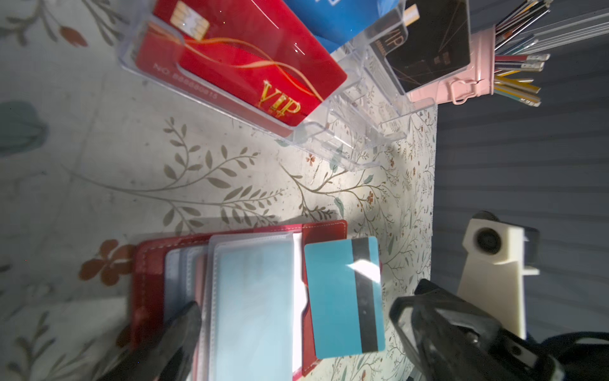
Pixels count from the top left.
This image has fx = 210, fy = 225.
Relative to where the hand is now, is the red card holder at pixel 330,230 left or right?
Right
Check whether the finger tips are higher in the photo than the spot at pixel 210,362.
Yes
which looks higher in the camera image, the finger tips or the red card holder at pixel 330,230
The red card holder at pixel 330,230
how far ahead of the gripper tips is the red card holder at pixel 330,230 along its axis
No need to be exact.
~9 centimetres
